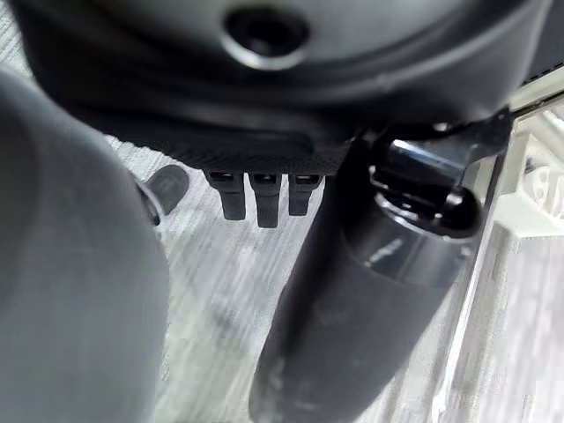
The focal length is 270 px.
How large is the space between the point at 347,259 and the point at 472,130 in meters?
0.039

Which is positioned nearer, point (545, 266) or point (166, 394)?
point (166, 394)

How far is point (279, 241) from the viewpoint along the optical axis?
63.5cm

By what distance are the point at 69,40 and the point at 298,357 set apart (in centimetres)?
8.9

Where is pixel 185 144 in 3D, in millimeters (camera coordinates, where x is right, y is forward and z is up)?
(-27, 67, 20)

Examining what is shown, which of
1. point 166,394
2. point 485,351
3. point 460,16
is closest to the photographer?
point 460,16

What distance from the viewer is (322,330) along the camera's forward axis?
7.2 centimetres

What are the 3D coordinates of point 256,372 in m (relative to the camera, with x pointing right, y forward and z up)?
(-0.014, 0.097, -0.055)

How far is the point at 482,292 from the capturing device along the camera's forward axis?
828 mm

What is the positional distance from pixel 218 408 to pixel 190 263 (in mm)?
314

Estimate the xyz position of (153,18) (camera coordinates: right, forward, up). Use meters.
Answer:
(-0.023, 0.043, 0.033)

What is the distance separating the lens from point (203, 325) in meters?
0.571

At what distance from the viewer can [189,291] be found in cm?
56.7

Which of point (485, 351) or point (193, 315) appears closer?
point (193, 315)

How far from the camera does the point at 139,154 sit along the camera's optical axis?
0.546 metres

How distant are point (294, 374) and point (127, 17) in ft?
0.299

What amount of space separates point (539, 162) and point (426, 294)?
1.005m

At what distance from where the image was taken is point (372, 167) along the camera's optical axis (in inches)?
2.39

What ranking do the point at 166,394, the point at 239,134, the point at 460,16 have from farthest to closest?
1. the point at 166,394
2. the point at 239,134
3. the point at 460,16

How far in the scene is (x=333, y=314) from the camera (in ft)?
0.226

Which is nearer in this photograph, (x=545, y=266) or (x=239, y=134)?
(x=239, y=134)

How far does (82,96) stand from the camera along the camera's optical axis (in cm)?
5.6

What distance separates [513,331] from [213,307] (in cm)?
94.8
